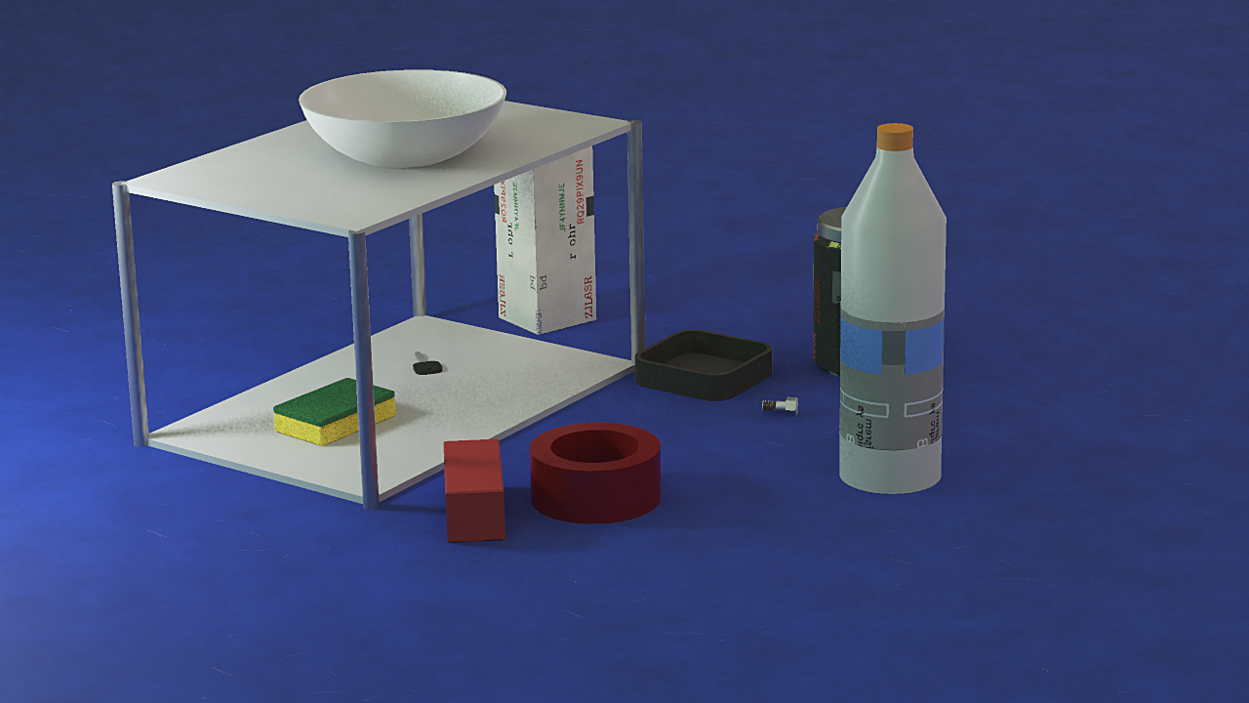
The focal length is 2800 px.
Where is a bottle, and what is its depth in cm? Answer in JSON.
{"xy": [892, 324], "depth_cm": 234.1}
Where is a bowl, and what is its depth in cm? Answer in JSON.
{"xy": [403, 104], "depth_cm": 258.2}
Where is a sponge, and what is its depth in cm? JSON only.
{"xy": [329, 412], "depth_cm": 251.2}
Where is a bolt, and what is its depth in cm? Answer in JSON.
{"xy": [783, 406], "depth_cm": 256.7}
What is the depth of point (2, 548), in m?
2.318
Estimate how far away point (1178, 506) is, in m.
2.356
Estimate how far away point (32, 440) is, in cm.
254.7
